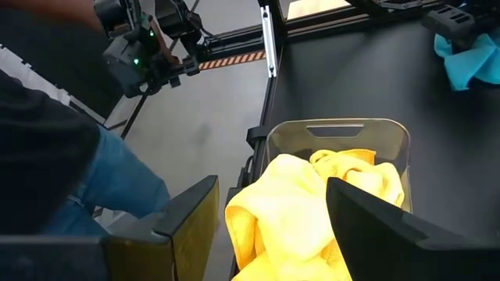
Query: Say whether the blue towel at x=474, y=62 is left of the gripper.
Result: No
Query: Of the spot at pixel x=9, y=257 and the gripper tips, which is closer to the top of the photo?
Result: The gripper tips
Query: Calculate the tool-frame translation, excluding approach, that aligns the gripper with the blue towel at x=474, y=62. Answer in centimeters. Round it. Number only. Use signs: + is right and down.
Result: 31, -4
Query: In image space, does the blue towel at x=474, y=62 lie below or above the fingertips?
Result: Above
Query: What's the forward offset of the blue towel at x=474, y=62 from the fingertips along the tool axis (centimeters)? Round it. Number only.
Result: 28
